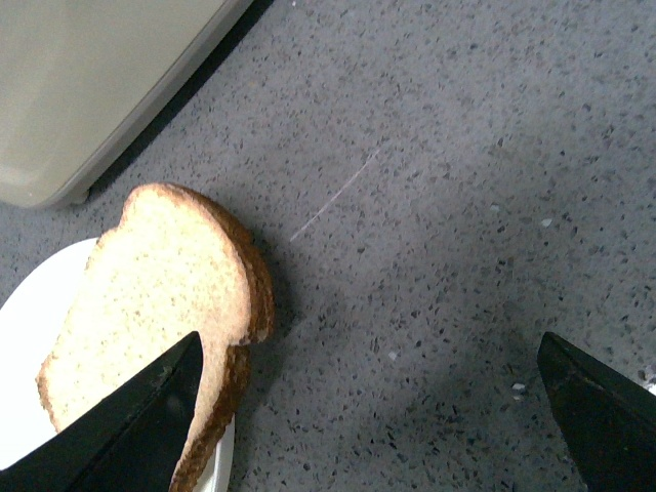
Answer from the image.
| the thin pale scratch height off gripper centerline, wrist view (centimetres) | up 2 |
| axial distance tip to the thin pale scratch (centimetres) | 9 |
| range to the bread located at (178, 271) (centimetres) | 15 |
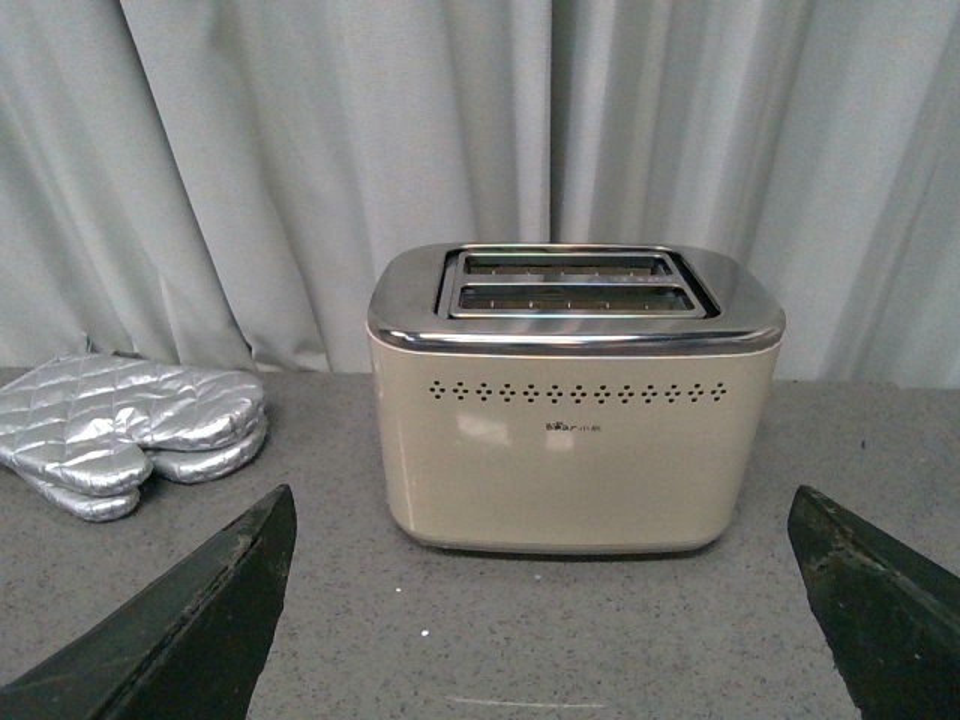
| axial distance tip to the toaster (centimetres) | 20 |
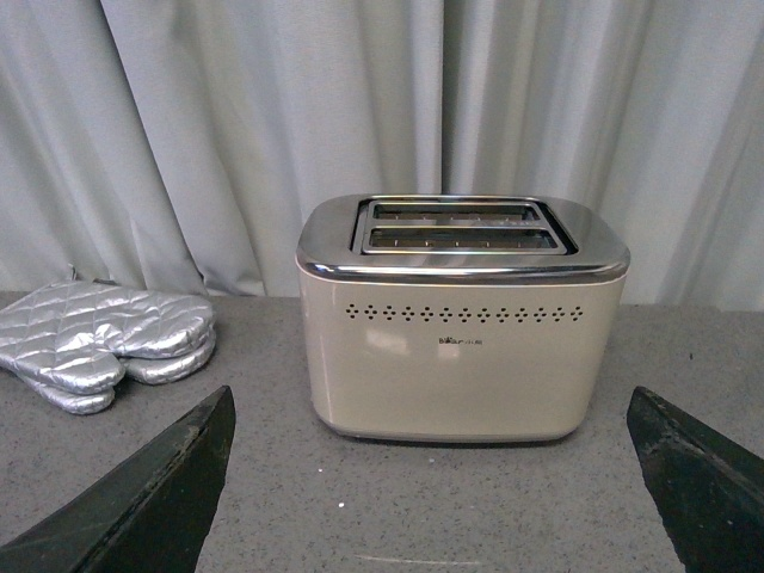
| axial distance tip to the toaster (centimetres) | 20 |
